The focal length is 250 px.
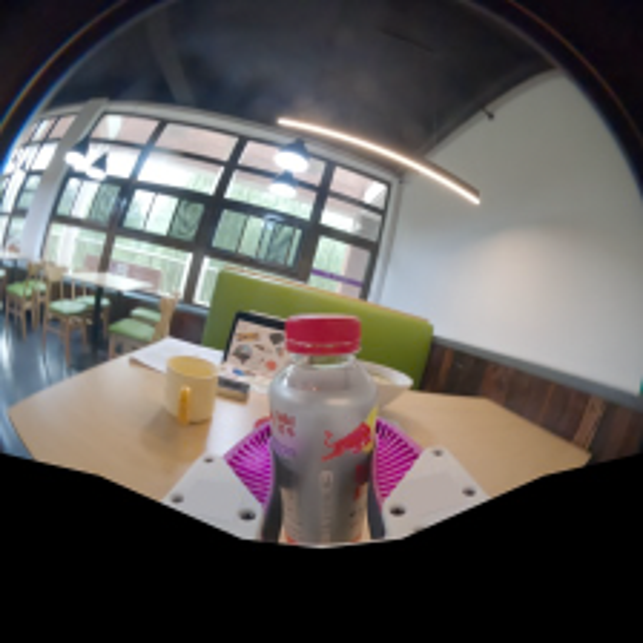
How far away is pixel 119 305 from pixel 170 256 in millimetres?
901

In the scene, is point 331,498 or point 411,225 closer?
point 331,498

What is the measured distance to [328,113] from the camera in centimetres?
214.3

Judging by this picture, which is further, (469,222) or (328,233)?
(328,233)

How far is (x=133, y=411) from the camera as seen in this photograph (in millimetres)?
272

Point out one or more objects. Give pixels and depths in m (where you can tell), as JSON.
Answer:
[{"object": "water bottle", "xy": [322, 432]}, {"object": "green bench", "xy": [259, 302], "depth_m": 1.256}, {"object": "yellow cup", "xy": [193, 388], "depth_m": 0.314}, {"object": "wooden table", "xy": [87, 426]}]

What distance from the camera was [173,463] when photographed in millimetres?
215

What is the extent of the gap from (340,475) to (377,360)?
136.2 centimetres

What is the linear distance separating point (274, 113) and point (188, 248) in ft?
6.670

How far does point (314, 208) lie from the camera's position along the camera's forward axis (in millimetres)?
2996

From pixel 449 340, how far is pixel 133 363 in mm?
1486

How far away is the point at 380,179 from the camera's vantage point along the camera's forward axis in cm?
308.4

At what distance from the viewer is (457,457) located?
0.381 metres

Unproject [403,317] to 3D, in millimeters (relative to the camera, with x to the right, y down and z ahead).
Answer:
(475, -17, 1436)

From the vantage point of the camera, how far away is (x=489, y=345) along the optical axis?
1.106m

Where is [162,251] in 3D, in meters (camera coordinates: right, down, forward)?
(-2.000, -0.857, 2.562)

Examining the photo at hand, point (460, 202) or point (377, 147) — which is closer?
point (377, 147)

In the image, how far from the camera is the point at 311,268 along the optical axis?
310.6cm
